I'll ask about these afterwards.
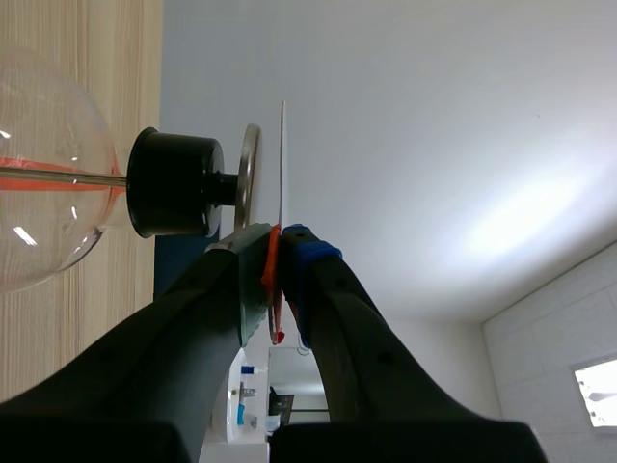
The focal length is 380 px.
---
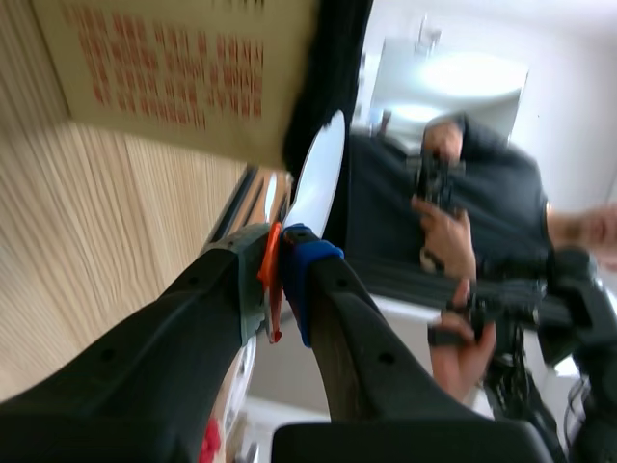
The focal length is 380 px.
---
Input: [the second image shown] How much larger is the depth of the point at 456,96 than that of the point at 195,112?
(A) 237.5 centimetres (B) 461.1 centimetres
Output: A
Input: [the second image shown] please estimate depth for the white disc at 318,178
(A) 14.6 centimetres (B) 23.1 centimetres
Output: A
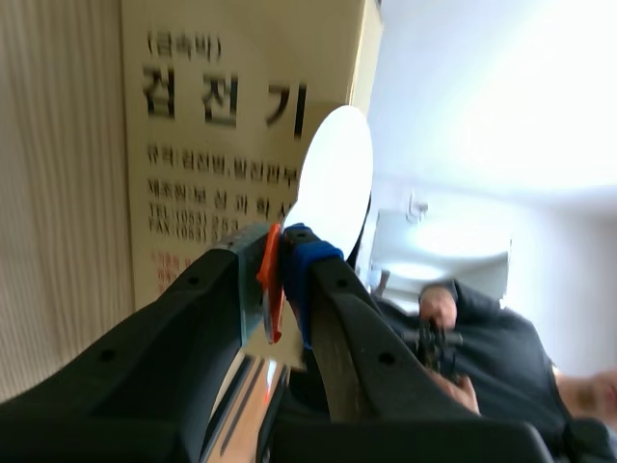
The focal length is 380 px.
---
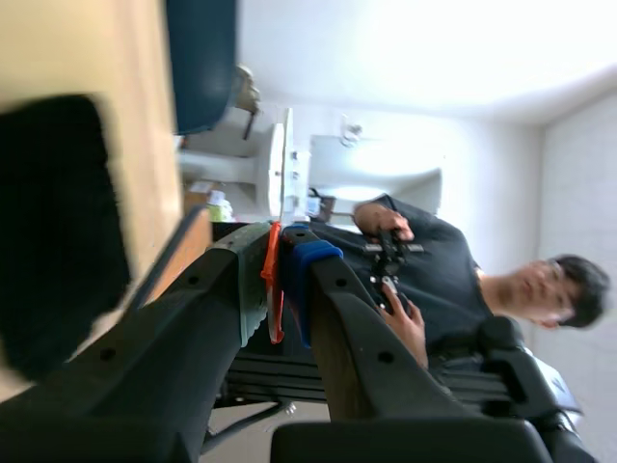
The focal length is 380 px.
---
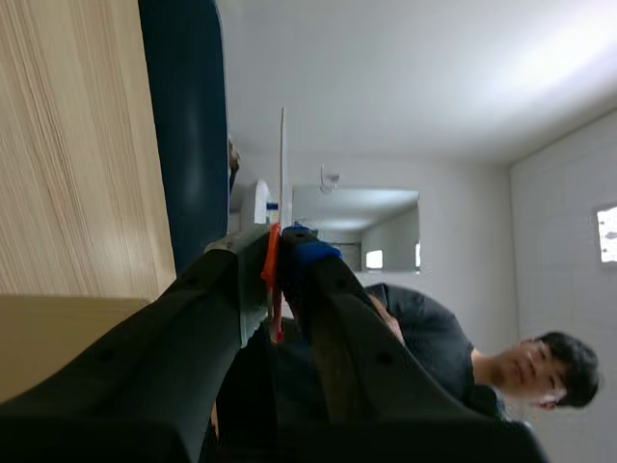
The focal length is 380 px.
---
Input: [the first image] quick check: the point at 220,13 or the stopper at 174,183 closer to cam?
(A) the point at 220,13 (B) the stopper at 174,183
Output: B
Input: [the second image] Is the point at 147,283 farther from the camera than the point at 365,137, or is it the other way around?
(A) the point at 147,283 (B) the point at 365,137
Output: B
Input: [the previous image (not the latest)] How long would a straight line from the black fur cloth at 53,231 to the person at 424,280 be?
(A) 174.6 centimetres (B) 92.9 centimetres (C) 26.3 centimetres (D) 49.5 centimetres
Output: B
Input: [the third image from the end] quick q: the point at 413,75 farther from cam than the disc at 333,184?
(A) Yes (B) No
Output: A
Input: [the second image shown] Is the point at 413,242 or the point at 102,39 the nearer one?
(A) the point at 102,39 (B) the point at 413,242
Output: A
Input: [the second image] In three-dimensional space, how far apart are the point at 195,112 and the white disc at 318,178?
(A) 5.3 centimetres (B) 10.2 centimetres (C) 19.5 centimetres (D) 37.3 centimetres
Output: A
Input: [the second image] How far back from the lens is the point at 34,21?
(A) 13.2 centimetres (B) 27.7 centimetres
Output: A
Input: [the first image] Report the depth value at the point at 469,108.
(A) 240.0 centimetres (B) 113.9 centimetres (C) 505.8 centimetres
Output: B
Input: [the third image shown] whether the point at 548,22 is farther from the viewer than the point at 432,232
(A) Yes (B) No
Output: B
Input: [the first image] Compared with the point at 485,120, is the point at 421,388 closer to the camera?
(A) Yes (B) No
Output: A
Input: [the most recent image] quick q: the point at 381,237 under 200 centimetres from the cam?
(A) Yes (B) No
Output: B
